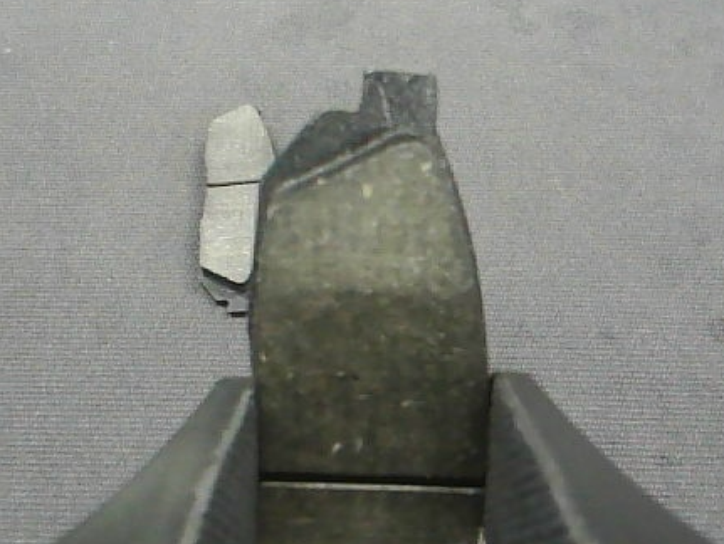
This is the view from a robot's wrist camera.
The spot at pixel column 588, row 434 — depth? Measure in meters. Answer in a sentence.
Relative to the camera, the spot at pixel column 588, row 434 sits at a depth of 0.334 meters.
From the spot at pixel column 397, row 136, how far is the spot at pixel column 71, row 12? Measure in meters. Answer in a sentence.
The direct distance between the spot at pixel column 397, row 136 and the spot at pixel column 71, row 12 works out to 0.398 meters.
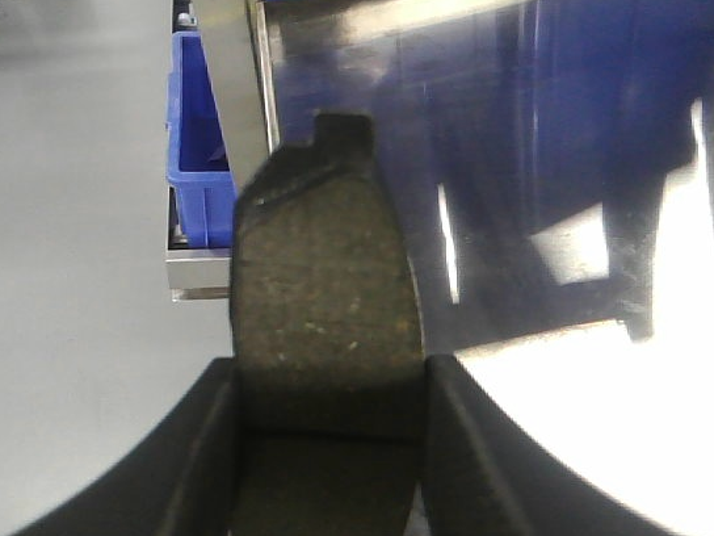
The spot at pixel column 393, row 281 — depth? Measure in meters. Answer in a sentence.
Relative to the camera, the spot at pixel column 393, row 281 sits at a depth of 0.112 meters.
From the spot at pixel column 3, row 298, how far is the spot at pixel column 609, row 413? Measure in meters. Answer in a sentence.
The direct distance between the spot at pixel column 3, row 298 and the spot at pixel column 609, row 413 works out to 1.276 meters.
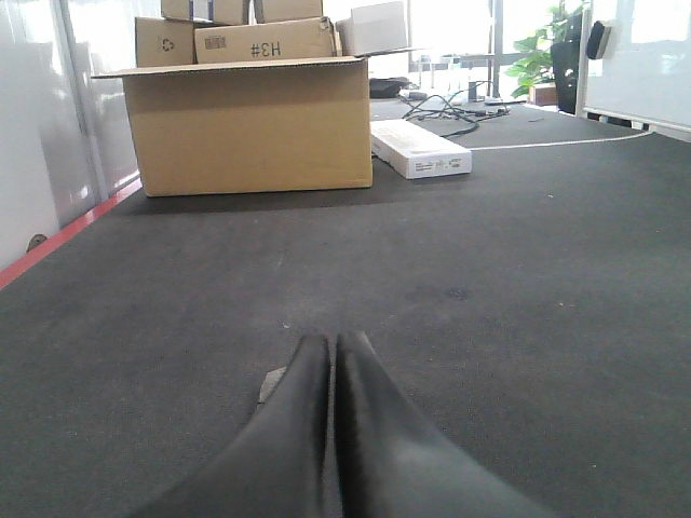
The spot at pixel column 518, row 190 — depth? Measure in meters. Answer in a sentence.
Relative to the camera, the spot at pixel column 518, row 190 sits at a depth of 0.963 meters.
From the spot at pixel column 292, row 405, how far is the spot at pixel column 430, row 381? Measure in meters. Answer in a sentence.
The direct distance between the spot at pixel column 292, row 405 and the spot at pixel column 430, row 381 works out to 0.366 meters.
